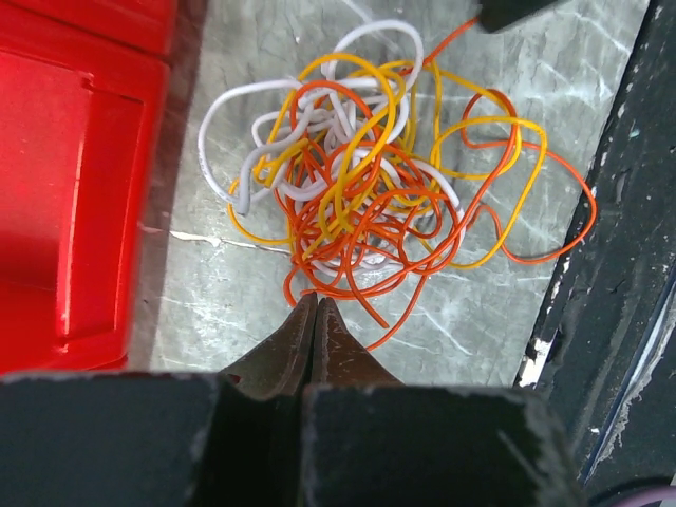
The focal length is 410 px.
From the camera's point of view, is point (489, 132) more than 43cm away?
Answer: no
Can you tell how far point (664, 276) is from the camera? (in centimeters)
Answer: It's roughly 21.6cm from the lens.
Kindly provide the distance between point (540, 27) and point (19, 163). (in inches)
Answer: Around 9.1in, point to point.
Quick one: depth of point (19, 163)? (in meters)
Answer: About 0.175m.
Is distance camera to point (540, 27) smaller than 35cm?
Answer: yes
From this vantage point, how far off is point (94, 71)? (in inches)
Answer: Maybe 5.0in.
